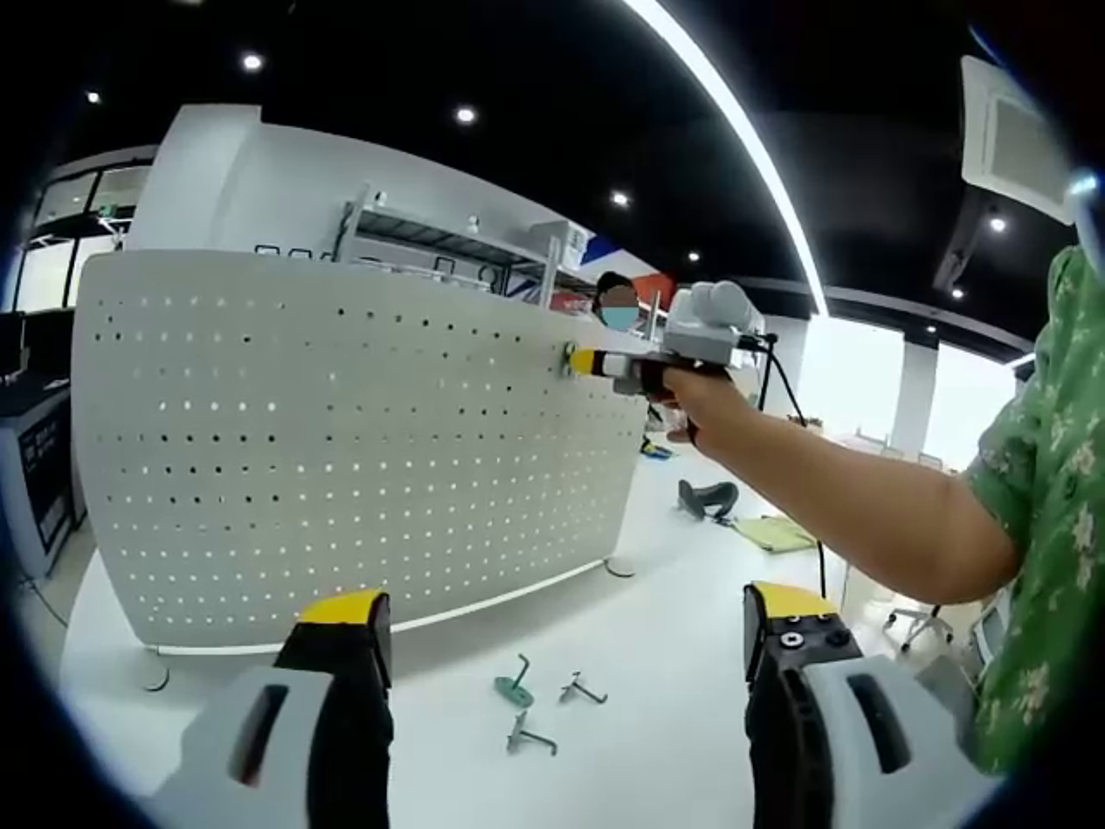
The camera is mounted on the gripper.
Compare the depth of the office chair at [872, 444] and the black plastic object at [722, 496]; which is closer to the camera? black plastic object
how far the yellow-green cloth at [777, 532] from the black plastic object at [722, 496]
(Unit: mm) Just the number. 185
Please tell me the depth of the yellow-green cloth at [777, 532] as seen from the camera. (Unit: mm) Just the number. 782
